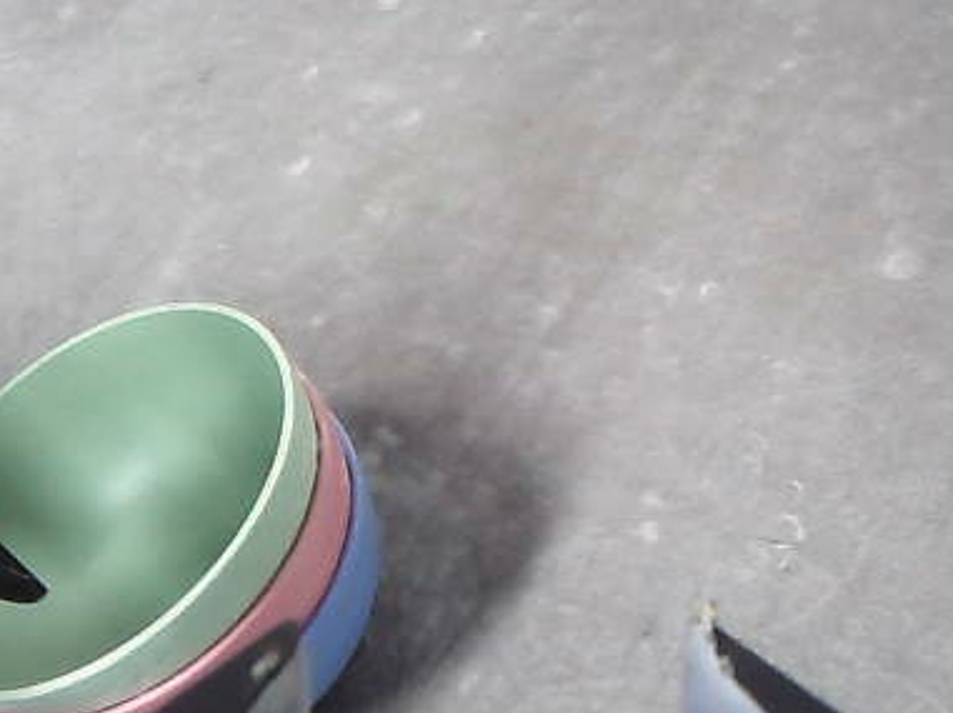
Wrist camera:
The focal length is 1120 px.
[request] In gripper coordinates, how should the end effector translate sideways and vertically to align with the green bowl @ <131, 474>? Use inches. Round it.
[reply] 6 in left / 4 in down
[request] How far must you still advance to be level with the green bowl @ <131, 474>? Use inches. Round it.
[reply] approx. 11 in
